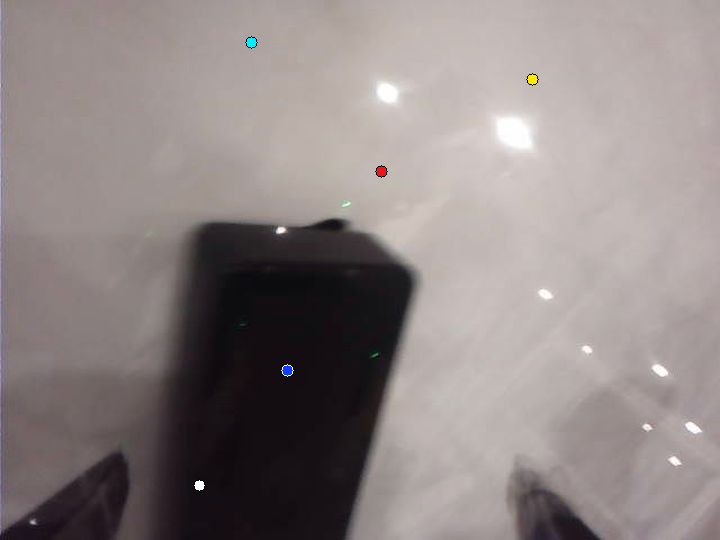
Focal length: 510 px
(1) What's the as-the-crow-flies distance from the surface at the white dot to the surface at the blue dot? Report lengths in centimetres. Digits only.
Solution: 4
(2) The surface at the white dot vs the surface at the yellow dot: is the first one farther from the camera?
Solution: No.
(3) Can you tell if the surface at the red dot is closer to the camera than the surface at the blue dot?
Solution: No.
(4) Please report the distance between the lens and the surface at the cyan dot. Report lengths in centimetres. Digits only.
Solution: 11
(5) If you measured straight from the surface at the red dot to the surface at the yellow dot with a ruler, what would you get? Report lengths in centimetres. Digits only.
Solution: 5
